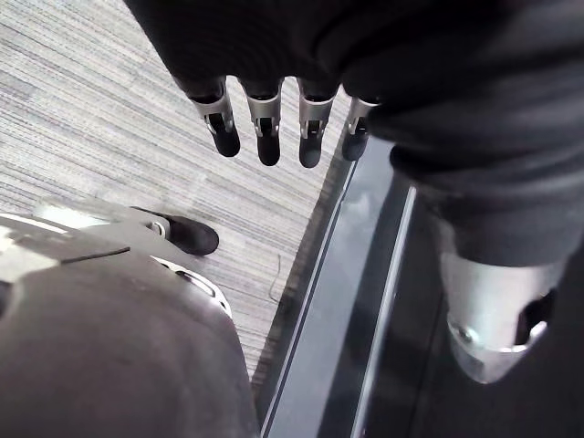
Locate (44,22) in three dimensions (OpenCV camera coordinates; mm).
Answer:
(-466, -373, 494)

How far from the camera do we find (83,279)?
116mm

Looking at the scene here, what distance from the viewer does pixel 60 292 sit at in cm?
10.3

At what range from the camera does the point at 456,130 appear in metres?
0.057

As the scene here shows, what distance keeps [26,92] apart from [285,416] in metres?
0.718

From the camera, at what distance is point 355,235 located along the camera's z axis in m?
0.576

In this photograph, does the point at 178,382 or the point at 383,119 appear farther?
the point at 178,382

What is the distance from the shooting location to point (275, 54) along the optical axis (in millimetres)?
72

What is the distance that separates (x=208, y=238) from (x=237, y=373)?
1.478 feet

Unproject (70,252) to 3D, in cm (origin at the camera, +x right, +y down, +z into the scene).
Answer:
(-11.3, 1.2, 13.7)

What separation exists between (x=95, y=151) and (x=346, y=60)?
605 millimetres

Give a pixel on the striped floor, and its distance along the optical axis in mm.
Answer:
[109, 119], 527 mm

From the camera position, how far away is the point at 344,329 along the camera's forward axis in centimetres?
54.3

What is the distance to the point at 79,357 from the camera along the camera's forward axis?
0.279 feet

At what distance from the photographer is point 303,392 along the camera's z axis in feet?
1.630

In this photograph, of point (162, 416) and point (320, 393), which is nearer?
point (162, 416)

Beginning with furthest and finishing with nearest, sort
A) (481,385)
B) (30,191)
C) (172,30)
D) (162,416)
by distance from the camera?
(481,385) → (30,191) → (162,416) → (172,30)

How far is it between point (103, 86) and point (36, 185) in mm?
217
